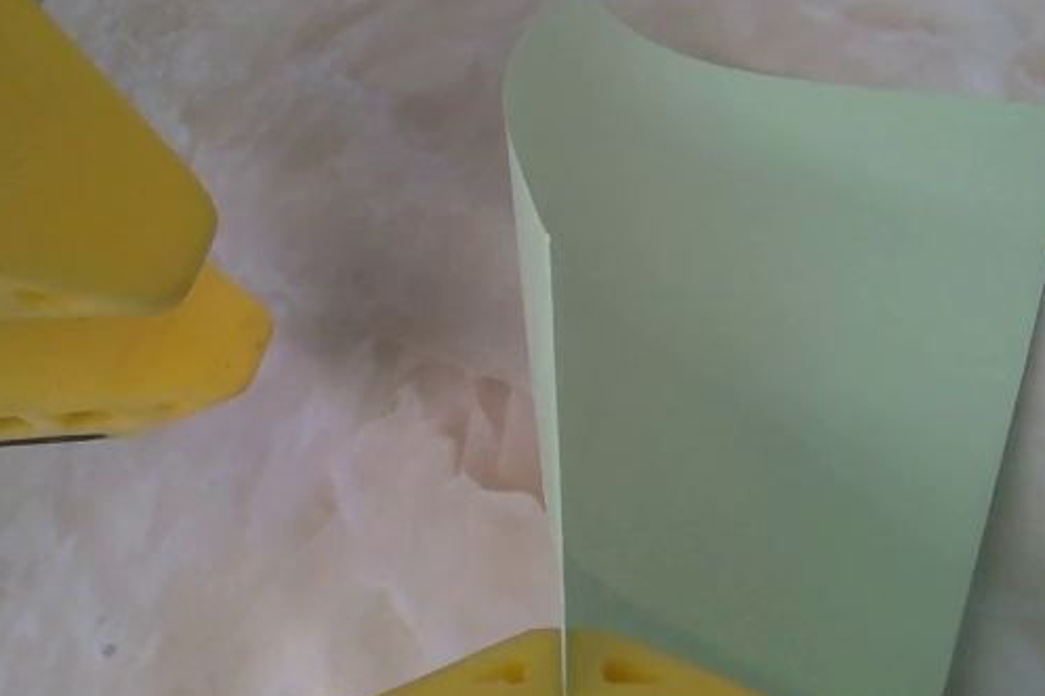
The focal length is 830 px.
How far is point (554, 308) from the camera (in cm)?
16.1
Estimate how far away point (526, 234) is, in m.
0.18
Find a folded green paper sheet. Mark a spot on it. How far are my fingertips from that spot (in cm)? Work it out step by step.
Where the fingertips would meet: pixel (571, 672), depth ~ 9.3 cm
Folded green paper sheet: pixel (795, 373), depth ~ 13.4 cm
Ahead = object depth - fingertip depth = 13.4 - 9.3 = 4.1 cm
Right of the fingertips ~ 3.7 cm
Down from the fingertips ~ -3.3 cm
Total distance = sqrt(ahead**2 + right**2 + down**2) = sqrt(4.1**2 + 3.7**2 + (-3.3)**2) = 6.4 cm
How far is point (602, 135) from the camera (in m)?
0.18
